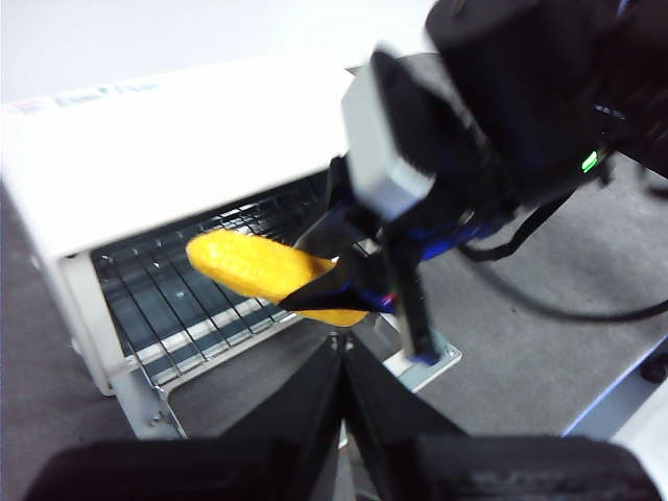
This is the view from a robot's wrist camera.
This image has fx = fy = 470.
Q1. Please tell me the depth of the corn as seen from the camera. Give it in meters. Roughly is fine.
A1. 0.27

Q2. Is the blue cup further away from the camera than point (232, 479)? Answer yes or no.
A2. Not found.

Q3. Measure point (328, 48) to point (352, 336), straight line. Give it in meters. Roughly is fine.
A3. 0.96

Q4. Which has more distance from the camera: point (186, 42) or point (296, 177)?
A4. point (186, 42)

